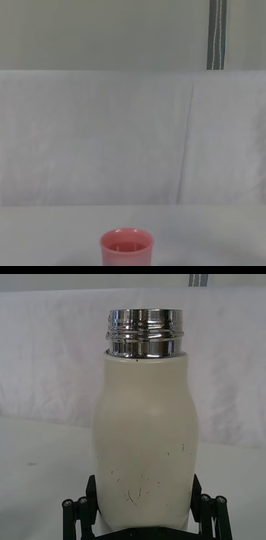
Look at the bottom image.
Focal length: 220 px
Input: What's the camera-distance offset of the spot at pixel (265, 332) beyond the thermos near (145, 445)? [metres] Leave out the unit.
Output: 0.310
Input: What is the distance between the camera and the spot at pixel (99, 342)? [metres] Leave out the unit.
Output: 0.510
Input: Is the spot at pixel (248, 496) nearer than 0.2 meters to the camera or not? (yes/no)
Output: no
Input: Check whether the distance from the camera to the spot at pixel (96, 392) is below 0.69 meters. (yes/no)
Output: yes
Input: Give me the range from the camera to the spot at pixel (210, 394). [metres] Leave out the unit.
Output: 0.490
